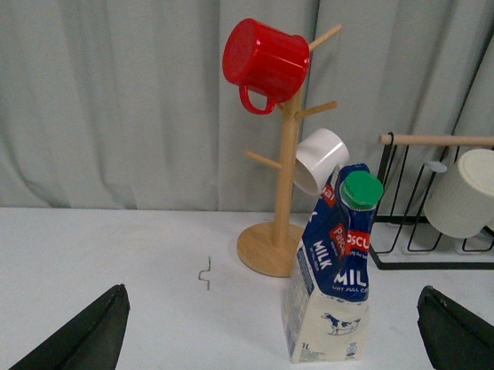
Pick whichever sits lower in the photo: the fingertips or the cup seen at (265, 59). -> The fingertips
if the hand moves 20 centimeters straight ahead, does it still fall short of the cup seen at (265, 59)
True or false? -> True
